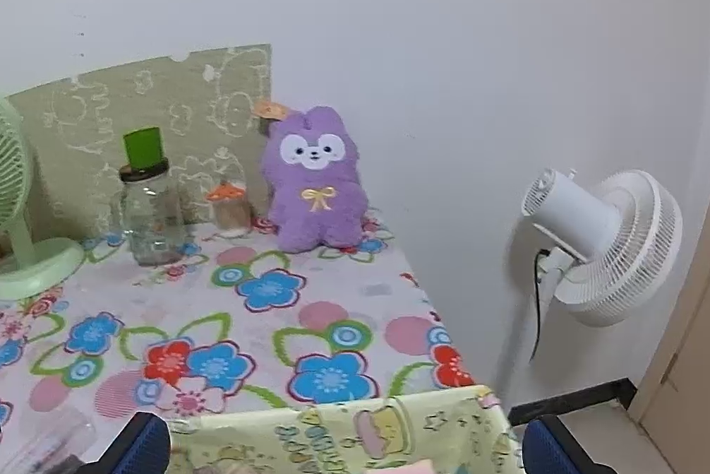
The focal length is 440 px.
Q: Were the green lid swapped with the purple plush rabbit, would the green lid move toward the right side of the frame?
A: yes
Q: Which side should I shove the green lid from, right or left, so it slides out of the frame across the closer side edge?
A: right
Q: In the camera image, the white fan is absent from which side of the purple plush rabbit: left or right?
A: left
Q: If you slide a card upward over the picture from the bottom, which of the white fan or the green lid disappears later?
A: the green lid
